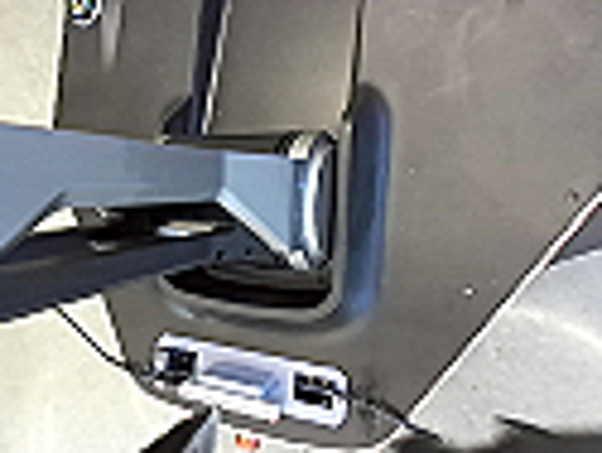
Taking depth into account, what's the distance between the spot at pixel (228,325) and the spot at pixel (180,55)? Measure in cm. 31.2
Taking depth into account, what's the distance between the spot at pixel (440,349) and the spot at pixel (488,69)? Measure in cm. 23.9
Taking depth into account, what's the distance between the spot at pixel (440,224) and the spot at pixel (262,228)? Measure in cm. 15.9
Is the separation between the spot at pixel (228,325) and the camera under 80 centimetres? yes
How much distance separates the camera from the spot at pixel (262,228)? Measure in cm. 30.9
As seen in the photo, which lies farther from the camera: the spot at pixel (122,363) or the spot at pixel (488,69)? spot at pixel (122,363)
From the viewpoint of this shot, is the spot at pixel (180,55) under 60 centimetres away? yes
